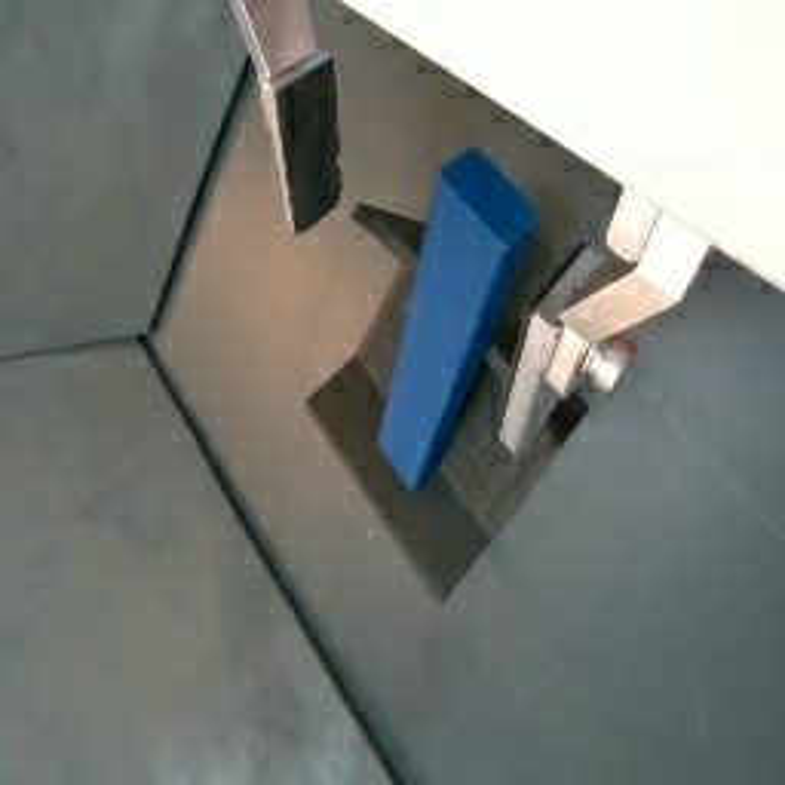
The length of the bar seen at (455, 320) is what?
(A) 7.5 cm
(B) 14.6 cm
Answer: (B) 14.6 cm
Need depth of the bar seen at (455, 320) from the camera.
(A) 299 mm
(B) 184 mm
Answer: (B) 184 mm
